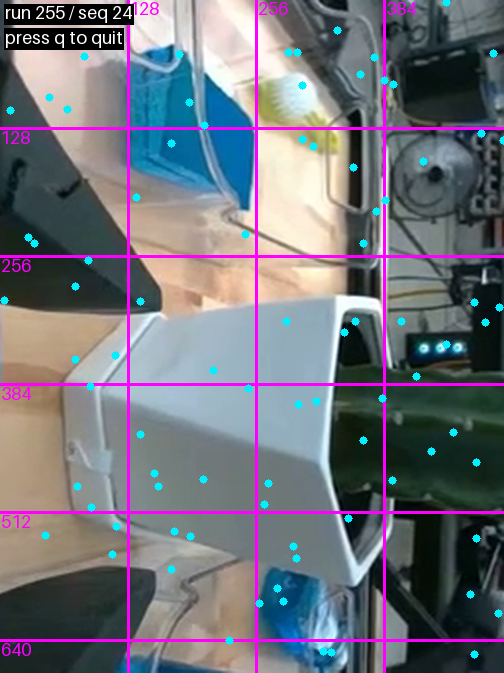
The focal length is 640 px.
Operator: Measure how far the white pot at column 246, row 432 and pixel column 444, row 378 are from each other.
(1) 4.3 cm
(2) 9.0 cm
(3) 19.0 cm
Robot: 2
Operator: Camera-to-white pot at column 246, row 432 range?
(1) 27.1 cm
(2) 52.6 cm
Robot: 1
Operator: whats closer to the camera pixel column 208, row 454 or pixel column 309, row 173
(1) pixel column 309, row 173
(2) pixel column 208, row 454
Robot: 2
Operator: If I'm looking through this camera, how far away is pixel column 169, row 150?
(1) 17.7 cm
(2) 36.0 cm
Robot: 2
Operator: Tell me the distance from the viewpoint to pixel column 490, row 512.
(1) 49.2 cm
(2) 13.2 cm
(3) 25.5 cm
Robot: 3
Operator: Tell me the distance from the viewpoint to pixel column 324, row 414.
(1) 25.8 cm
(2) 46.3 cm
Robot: 1
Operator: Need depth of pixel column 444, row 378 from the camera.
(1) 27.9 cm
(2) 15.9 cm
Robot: 1
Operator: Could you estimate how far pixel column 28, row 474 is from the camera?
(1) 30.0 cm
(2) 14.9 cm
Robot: 1
